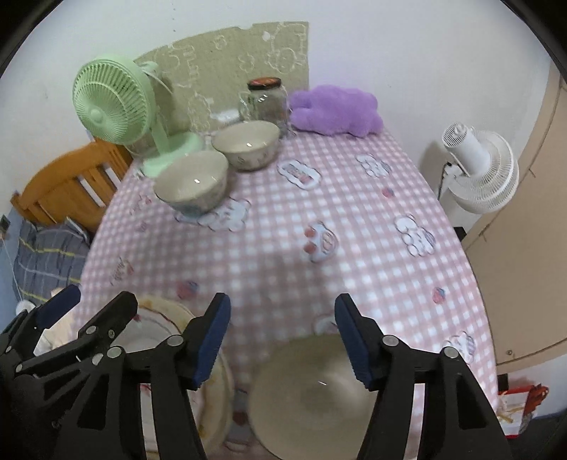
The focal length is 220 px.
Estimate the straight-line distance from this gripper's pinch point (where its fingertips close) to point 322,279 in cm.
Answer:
15.1

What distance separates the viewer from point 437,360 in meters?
0.061

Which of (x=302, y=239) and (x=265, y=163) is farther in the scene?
(x=265, y=163)

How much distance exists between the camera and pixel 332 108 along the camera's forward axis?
40.9 centimetres

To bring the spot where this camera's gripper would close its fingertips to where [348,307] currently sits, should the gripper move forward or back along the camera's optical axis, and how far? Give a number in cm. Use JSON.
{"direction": "back", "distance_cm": 3.0}

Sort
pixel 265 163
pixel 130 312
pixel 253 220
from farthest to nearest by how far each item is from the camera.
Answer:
pixel 265 163, pixel 253 220, pixel 130 312

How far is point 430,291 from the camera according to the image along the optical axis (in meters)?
0.246

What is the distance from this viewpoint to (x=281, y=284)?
0.272m

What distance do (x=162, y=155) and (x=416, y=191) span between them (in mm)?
556

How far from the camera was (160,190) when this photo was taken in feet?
0.976

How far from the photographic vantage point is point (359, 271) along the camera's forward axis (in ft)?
0.896

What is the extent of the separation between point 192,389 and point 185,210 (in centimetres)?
28.2

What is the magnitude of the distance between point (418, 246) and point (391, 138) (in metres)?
0.317

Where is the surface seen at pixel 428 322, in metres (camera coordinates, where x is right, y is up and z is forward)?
(0.191, -0.104, 0.223)

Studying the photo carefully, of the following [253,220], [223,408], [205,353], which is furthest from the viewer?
[253,220]

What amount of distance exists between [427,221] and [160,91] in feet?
2.154

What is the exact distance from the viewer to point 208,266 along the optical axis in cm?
29.1

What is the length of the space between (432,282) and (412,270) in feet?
0.124

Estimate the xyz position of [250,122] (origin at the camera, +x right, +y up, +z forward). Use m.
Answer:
(-0.062, 0.240, 0.386)

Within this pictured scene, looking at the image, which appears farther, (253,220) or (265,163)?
(265,163)

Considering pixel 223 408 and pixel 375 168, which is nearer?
pixel 223 408

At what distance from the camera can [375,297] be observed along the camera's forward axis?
0.251m

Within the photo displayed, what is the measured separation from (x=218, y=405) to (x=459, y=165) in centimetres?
73.8

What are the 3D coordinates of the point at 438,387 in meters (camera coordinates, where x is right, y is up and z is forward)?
(0.056, -0.051, 0.049)

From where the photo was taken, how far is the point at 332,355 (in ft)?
0.526

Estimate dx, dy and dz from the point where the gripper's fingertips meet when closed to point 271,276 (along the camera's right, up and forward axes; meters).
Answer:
(-0.014, -0.007, 0.149)

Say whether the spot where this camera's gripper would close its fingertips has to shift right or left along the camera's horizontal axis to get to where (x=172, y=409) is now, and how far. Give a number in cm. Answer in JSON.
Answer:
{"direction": "left", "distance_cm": 3.2}
